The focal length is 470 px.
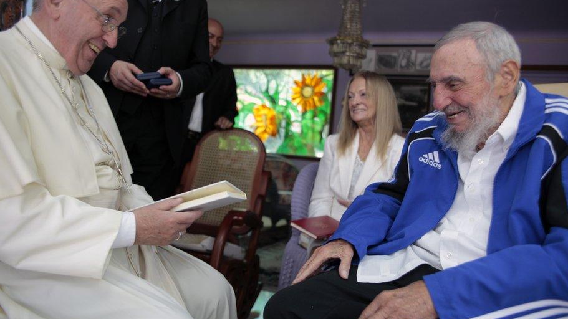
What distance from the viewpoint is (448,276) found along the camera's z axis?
1.38 m

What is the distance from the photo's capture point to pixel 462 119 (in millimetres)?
1781

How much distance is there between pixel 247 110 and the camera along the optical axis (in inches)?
408

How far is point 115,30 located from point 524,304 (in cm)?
168

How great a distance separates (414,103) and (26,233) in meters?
8.16

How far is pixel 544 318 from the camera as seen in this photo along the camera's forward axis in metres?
1.35

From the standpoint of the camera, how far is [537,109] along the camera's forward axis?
160cm

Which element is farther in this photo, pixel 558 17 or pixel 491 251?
pixel 558 17

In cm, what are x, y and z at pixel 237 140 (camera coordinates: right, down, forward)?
(-36, -15, 359)

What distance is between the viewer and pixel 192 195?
1.64 meters

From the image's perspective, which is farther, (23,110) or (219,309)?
(219,309)

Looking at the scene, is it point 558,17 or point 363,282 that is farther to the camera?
point 558,17

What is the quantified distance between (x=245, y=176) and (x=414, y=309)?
220 cm

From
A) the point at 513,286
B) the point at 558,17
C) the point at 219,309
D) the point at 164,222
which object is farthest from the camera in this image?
the point at 558,17

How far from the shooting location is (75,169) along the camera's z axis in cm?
160

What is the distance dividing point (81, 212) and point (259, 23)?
8.15 metres

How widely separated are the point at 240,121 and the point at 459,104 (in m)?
8.82

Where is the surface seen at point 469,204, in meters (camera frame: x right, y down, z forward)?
(0.69, 0.16, 1.72)

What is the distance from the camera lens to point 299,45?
31.9 feet

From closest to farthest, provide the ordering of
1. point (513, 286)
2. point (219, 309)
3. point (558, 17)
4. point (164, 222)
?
point (513, 286) → point (164, 222) → point (219, 309) → point (558, 17)

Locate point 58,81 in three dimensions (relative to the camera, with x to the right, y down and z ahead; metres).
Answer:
(-0.85, -0.30, 1.76)

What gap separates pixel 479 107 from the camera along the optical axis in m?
1.74

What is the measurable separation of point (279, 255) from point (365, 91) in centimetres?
266
